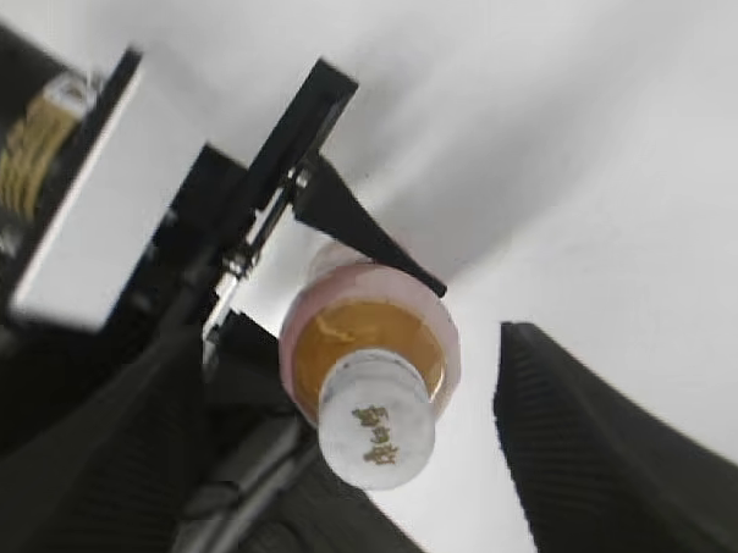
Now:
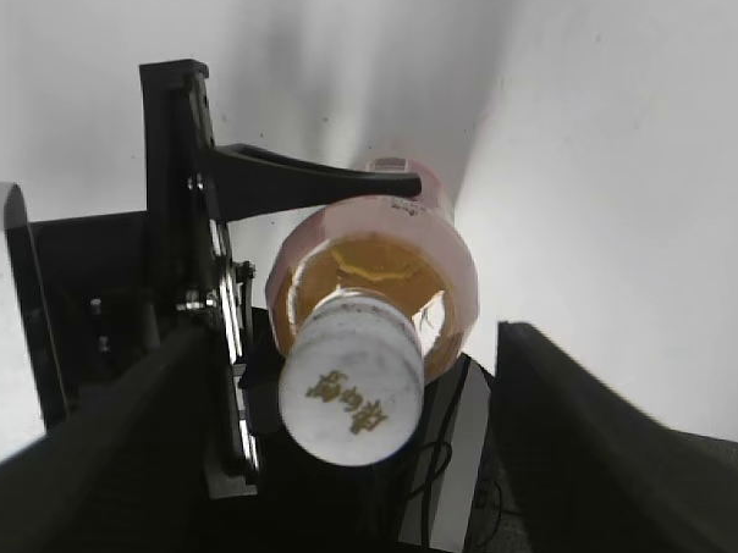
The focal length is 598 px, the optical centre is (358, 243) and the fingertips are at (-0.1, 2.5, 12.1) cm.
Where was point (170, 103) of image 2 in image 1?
[318, 102]
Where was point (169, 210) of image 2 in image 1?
[262, 184]
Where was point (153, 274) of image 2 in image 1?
[224, 224]
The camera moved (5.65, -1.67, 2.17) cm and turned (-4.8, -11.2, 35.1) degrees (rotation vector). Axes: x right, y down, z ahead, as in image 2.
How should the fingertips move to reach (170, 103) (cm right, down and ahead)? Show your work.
Match in image 1: (318, 102)
Lens distortion: small
Without the rotation = (318, 102) rotated by (4.8, 11.2, -35.1) degrees = (338, 67)
Disparity in x = 338 - 170 = 168 px
Pixels from centre = 338 - 358 = -20 px
Depth = (focal length * move right - pixels from centre * move ahead) / disparity = (598 * 5.65 - (-20) * 2.17) / 168 = (3378.7 - (-43.4)) / 168 = 3422.1 / 168 = 20.4 cm
Right of the camera = (x - centre x) * depth / focal length = (170 - 358) * 20.4 / 598 = -6.4 cm
Down from the camera = (y - centre y) * depth / focal length = (103 - 243) * 20.4 / 598 = -4.8 cm
From the fingertips = (right, down, depth) - fingertips = (-6.4, -4.8, 20.4) - (-0.1, 2.5, 12.1) = (-6.3, -7.3, 8.3) cm
Between the fingers? no
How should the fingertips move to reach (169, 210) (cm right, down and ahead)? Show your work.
Match in image 1: (262, 184)
Lens distortion: small
Without the rotation = (262, 184) rotated by (4.8, 11.2, -35.1) degrees = (341, 168)
Disparity in x = 341 - 169 = 172 px
Pixels from centre = 341 - 358 = -17 px
Depth = (focal length * move right - pixels from centre * move ahead) / disparity = (598 * 5.65 - (-17) * 2.17) / 172 = (3378.7 - (-36.89)) / 172 = 3415.59 / 172 = 19.9 cm
Right of the camera = (x - centre x) * depth / focal length = (169 - 358) * 19.9 / 598 = -6.3 cm
Down from the camera = (y - centre y) * depth / focal length = (210 - 243) * 19.9 / 598 = -1.1 cm
From the fingertips = (right, down, depth) - fingertips = (-6.3, -1.1, 19.9) - (-0.1, 2.5, 12.1) = (-6.2, -3.6, 7.8) cm
Between the fingers? no
